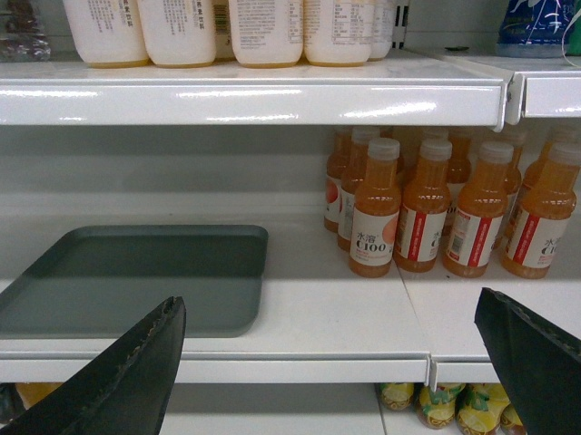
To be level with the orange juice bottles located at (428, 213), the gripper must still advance three hundred fifty-five millimetres.
